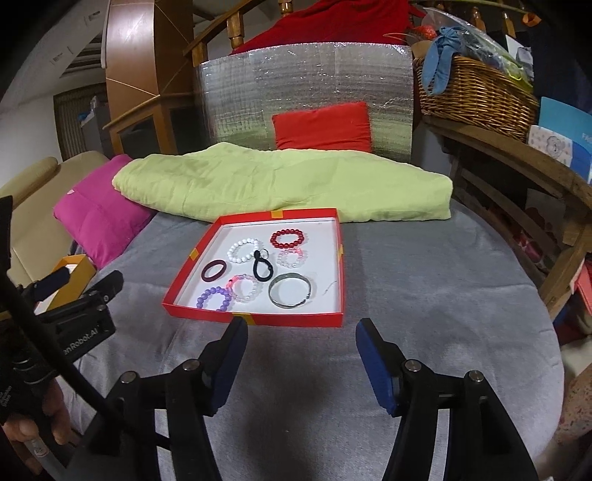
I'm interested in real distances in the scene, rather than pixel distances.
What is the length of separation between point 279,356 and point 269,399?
0.06 metres

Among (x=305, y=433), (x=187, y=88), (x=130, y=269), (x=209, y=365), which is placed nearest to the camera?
(x=209, y=365)

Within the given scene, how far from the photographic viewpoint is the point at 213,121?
898 mm

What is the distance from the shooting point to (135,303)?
33.0 centimetres

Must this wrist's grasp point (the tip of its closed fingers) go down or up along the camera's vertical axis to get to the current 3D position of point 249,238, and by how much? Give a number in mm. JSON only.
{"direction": "up", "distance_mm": 80}

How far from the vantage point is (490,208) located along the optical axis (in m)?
0.71

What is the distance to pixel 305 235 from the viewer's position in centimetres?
43.4

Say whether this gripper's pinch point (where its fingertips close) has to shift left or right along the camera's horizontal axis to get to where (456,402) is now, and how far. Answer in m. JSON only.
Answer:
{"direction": "right", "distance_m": 0.058}

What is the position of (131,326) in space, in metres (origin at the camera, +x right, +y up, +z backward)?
(-0.279, -0.108, -0.290)

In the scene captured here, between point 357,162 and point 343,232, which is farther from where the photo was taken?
point 357,162

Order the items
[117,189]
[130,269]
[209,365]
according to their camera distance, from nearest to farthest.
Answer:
[209,365]
[130,269]
[117,189]

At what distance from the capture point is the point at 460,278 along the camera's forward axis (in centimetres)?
31.7

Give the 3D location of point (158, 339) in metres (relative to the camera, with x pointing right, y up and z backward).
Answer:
(-0.209, -0.115, -0.274)

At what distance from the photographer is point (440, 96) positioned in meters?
0.45

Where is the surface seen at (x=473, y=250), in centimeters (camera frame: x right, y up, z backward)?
(35.6, 2.1, -36.8)

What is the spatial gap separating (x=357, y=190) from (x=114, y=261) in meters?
0.61

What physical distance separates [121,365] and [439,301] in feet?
1.59

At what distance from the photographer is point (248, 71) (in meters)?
0.72

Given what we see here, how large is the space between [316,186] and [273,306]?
0.996ft

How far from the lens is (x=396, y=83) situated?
2.155ft

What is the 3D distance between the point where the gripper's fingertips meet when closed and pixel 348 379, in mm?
138

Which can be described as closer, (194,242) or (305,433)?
(305,433)

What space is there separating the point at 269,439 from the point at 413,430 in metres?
0.19

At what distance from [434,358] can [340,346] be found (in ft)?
0.39

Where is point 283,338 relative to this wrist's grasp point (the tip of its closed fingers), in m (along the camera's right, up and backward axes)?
(-0.022, -0.060, -0.141)

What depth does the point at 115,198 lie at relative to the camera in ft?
1.58

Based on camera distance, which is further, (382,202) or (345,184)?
(345,184)
